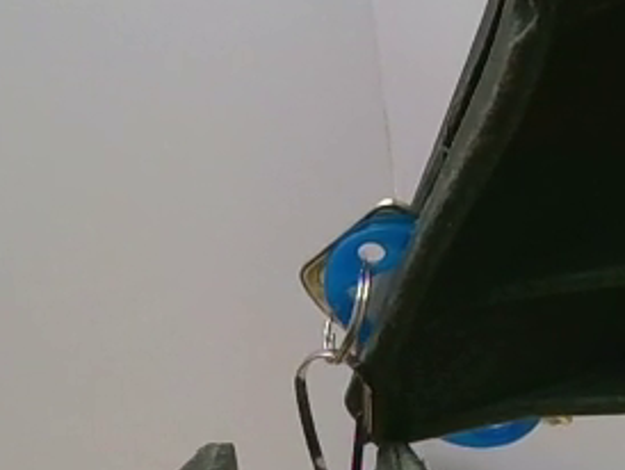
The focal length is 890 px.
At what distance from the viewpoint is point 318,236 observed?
33.24 inches

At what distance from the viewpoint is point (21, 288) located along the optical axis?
0.658 m

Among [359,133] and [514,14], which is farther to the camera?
[359,133]

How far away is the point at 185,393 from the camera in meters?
0.751

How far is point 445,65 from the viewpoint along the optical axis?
83.6cm

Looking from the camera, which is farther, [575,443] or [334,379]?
[334,379]

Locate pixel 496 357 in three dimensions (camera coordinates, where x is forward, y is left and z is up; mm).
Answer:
(130, -27, -18)

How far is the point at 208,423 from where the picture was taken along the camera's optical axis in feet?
2.512

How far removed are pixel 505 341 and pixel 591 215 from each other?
0.082 feet

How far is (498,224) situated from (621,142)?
0.063 ft

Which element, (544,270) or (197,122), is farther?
(197,122)

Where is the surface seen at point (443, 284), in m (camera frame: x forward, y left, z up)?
(0.122, -0.018, -0.007)

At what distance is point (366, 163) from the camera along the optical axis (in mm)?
884

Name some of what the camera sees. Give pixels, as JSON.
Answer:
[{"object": "blue-tagged key", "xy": [359, 270]}]

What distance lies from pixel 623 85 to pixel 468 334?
0.147 feet

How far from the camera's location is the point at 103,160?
27.53 inches

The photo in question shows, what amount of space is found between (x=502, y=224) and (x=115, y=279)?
2.035 ft

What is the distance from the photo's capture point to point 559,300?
4.77 inches
